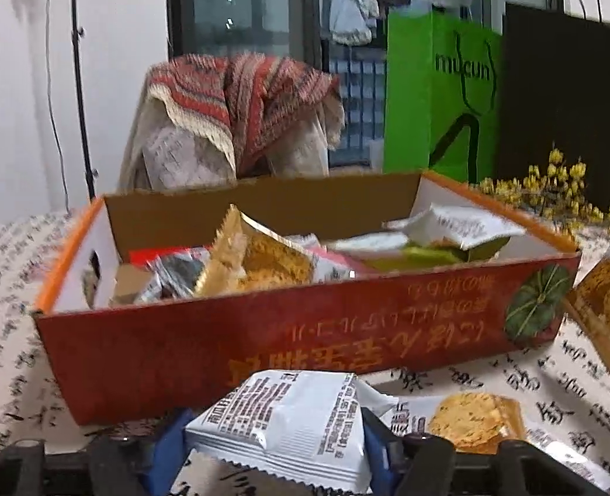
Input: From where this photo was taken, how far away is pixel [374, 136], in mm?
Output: 3702 mm
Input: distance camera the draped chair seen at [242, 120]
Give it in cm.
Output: 106.8 cm
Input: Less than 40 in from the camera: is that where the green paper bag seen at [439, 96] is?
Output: yep
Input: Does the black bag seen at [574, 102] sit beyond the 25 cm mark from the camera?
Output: yep
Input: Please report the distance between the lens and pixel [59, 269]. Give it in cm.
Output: 21.2 cm
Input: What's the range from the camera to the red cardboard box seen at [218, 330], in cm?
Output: 19.4 cm
